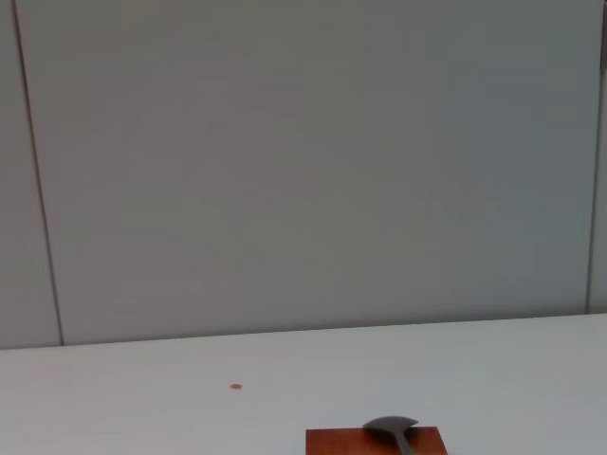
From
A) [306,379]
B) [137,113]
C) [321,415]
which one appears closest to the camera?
[321,415]

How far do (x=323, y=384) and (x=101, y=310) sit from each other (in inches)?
7.14

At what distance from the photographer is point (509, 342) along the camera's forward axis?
0.396 meters

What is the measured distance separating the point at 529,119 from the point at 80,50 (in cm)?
31.1

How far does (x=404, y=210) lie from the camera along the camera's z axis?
421 millimetres

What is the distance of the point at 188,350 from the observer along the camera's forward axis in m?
0.407

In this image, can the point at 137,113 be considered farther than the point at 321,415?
Yes

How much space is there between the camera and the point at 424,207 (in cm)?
42.1

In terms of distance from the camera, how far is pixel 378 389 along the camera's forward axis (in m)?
0.337

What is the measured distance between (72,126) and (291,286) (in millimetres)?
190

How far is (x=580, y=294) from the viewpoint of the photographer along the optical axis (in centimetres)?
44.2

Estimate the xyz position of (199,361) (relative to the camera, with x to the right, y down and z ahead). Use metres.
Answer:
(-0.065, 0.088, 0.388)

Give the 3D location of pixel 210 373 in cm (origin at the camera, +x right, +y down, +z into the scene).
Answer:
(-5.5, 9.2, 36.9)

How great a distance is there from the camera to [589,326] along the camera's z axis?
16.42 inches

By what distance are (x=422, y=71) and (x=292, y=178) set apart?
0.116 m

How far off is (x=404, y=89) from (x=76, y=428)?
0.294 m

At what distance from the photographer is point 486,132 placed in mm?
411

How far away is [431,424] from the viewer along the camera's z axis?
0.979ft

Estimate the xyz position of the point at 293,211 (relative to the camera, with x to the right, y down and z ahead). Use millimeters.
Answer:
(-3, -13, 417)

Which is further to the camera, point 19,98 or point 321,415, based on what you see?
point 19,98

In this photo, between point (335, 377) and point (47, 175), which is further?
point (47, 175)

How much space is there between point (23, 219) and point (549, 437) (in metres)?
0.354

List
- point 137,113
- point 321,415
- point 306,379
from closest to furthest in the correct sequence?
point 321,415, point 306,379, point 137,113
